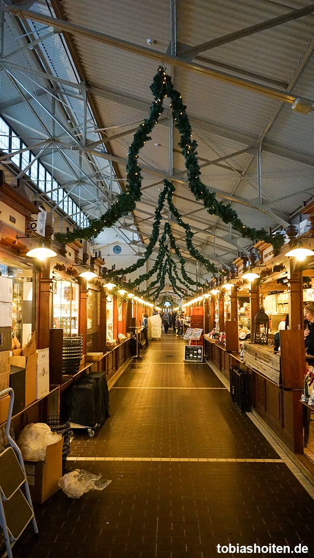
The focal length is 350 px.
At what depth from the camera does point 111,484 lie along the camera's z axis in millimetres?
3824

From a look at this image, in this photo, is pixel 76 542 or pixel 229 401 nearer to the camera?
pixel 76 542

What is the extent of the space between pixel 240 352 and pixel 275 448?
10.4 feet

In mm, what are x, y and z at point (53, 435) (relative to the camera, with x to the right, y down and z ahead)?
(-1132, 1703, 3809)

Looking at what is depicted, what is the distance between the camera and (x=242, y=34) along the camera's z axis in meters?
3.37

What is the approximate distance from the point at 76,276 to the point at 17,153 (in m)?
3.63

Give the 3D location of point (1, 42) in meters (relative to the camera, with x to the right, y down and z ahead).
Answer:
(-2.73, -4.14, 6.11)

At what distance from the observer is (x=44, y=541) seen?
2.89 m

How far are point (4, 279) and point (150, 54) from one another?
259cm

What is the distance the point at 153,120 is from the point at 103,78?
8.63 feet

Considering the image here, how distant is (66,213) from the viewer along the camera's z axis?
1622 centimetres

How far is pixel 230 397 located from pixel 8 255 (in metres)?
5.65

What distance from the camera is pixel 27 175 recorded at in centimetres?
1202

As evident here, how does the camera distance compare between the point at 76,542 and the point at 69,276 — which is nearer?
the point at 76,542

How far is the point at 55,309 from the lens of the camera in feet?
22.9

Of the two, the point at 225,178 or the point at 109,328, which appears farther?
the point at 109,328

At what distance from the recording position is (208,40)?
15.2ft

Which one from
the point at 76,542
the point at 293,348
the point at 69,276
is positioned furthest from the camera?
the point at 69,276

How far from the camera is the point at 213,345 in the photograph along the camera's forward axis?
12.7 meters

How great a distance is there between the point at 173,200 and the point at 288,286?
7.93 metres

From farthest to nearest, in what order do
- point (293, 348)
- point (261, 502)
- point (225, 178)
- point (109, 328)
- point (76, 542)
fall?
point (109, 328) → point (225, 178) → point (293, 348) → point (261, 502) → point (76, 542)

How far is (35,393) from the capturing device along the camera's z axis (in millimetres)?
3867

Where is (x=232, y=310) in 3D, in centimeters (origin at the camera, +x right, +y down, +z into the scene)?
(201, 84, 931)
